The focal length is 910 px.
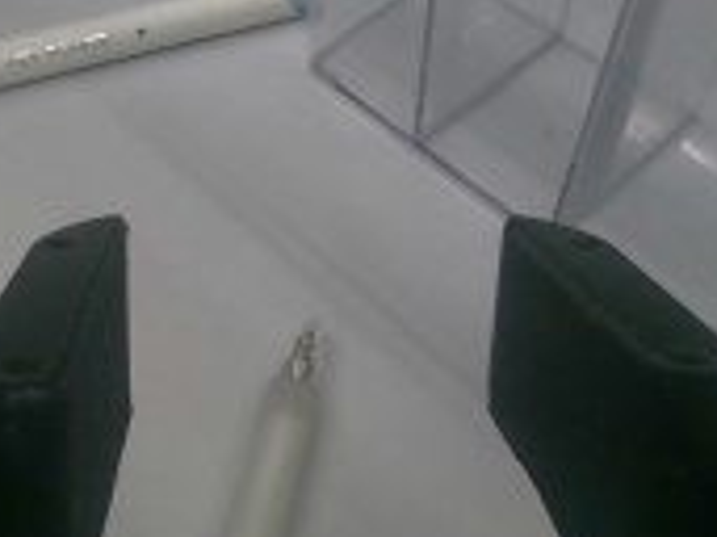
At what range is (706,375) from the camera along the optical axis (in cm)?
7.5

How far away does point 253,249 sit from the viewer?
8.54 inches

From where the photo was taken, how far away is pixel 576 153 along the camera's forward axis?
0.631ft

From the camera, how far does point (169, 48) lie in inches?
9.98

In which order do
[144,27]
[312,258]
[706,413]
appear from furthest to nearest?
[144,27] > [312,258] > [706,413]

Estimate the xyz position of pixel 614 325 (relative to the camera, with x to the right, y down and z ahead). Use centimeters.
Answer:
(2.1, 0.5, 8.1)

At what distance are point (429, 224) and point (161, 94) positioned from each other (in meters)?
0.082

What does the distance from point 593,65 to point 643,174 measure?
0.024m

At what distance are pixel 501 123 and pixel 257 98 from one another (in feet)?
0.234

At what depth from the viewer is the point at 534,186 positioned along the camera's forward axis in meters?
0.210

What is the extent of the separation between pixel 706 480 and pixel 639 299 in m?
0.017

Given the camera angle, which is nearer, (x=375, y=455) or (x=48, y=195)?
(x=375, y=455)

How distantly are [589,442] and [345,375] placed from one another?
12.0 cm

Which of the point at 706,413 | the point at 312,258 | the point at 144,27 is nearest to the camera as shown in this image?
the point at 706,413

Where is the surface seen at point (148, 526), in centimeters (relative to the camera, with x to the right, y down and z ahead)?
(-4.2, 5.1, 18.0)

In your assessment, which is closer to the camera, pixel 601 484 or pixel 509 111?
pixel 601 484

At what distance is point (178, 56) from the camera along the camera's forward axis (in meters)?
0.252

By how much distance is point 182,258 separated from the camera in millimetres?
215

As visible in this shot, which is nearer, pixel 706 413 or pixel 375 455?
pixel 706 413

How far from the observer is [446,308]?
21.1 centimetres

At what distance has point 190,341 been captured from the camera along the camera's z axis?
0.666 ft

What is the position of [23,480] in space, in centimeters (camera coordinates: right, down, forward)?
(-2.5, 1.6, 6.5)

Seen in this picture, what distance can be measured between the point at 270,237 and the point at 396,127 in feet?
0.149
